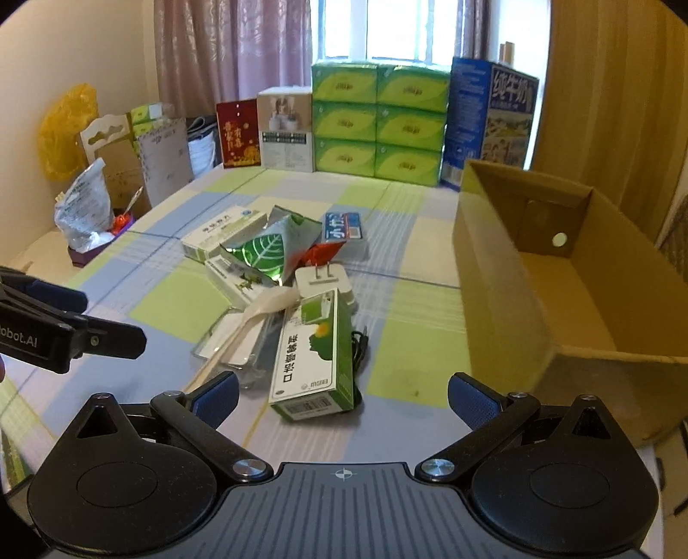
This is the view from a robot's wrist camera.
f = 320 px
**Question:** Looking at this photo, what's the depth of the white plug adapter at 320,280 in millimetres? No need to be exact.
**Answer:** 336

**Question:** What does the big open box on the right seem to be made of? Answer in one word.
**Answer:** Cardboard

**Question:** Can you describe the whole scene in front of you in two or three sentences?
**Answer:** A small pile of packaged items, including a green-and-white carton with Chinese writing and a white plug adapter, sits in the middle of a table. A large open box stands on the right, and stacked green boxes and other packages line the back near a curtained window. Black gripper parts show along the bottom and at the left edge.

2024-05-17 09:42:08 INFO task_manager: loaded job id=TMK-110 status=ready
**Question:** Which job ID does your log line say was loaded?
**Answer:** Job ID TMK-110

**Question:** What depth does the camera see the open brown cardboard box at 559,293 at in millimetres? No need to be exact.
**Answer:** 366

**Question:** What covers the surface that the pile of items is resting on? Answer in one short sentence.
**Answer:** It is covered with a checked cloth in pale green, blue and white.

